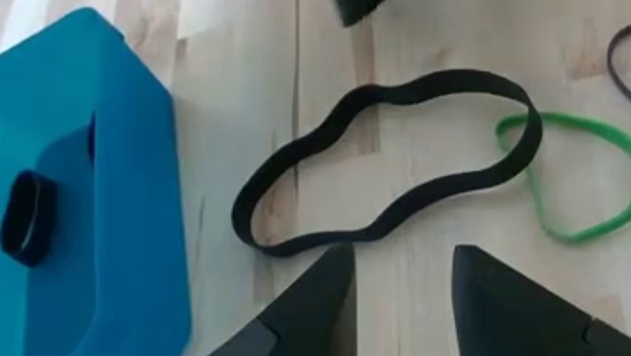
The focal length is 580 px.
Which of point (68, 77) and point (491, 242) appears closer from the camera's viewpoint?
point (491, 242)

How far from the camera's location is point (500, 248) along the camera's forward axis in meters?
0.228

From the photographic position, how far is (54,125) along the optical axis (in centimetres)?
37.2

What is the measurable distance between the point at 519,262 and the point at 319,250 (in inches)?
3.53

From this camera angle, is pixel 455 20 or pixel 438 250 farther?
pixel 455 20

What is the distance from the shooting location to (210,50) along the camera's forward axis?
35.4 cm

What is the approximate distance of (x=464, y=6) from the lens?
0.283 metres

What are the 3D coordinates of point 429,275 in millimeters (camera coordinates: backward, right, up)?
(-237, 47, -40)

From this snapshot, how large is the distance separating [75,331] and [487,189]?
0.225m

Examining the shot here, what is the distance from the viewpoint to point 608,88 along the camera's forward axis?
233 mm

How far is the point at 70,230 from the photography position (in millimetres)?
343

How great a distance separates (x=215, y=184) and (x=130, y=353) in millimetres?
99

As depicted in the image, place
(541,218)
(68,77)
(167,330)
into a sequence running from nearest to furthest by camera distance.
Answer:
(541,218), (167,330), (68,77)

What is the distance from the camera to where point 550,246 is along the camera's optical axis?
0.219 meters

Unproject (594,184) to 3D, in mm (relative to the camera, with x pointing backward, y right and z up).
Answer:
(-221, 110, -2)

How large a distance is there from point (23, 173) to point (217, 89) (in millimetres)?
125

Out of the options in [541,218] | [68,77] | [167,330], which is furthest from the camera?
[68,77]

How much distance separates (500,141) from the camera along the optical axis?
0.800ft

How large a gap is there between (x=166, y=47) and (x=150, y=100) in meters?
0.067

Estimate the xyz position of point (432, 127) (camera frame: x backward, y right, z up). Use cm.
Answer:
(-26.4, 5.5, 2.3)

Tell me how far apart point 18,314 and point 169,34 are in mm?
188

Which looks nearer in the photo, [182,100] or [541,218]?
[541,218]

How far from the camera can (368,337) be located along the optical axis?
0.783 feet
